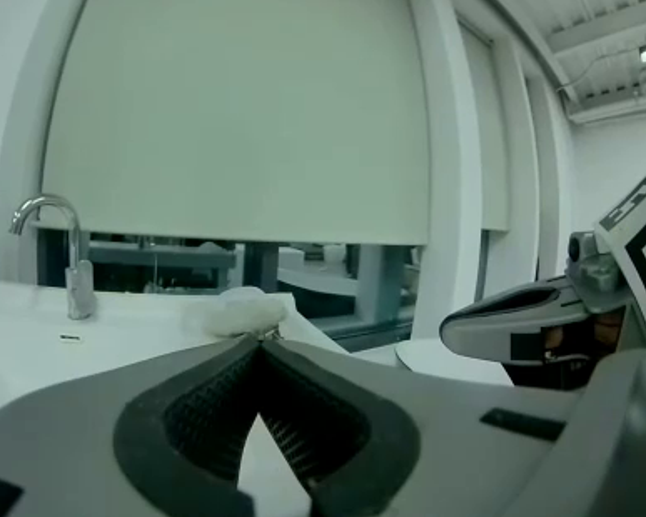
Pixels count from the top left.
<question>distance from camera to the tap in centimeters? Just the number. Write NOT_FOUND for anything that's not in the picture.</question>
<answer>33.3</answer>
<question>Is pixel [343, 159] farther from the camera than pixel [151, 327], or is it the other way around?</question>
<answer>pixel [343, 159]</answer>
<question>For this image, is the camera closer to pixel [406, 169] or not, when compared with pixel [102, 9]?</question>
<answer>No</answer>
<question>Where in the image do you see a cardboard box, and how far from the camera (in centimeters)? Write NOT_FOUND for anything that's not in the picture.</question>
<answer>NOT_FOUND</answer>
